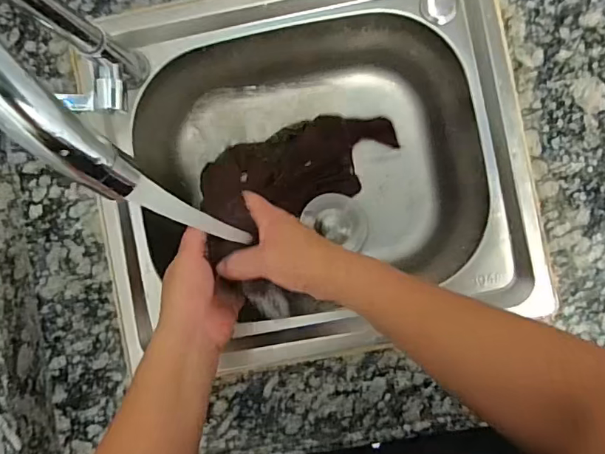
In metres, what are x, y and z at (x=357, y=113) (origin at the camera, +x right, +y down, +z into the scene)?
(0.070, -0.145, 0.617)

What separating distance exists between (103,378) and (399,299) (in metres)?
0.309

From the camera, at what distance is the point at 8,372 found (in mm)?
438

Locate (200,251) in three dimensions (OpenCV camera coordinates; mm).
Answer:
(-87, 20, 417)

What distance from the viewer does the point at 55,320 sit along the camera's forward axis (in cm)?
48.9

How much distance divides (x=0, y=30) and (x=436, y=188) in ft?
1.664

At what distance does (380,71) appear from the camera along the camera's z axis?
599 mm

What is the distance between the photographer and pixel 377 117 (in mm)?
612

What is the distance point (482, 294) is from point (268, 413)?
0.788ft

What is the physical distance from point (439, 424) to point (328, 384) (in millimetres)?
111

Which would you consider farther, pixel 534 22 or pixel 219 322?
pixel 534 22

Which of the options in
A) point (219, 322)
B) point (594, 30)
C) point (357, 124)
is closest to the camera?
point (219, 322)

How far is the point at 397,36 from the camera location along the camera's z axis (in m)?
0.514

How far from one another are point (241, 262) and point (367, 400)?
0.192m

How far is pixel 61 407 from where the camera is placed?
1.614 feet

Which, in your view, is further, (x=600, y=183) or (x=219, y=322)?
(x=600, y=183)

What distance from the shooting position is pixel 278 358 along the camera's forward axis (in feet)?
1.587

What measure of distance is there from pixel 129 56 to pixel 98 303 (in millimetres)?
245

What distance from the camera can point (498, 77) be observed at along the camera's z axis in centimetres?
46.6

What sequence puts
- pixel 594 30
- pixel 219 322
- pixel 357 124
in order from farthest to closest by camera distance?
1. pixel 357 124
2. pixel 594 30
3. pixel 219 322

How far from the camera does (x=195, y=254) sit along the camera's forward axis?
1.356 feet

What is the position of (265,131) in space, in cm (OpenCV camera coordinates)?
(-4.7, -12.3, 62.0)

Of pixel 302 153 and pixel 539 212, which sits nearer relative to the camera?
pixel 539 212
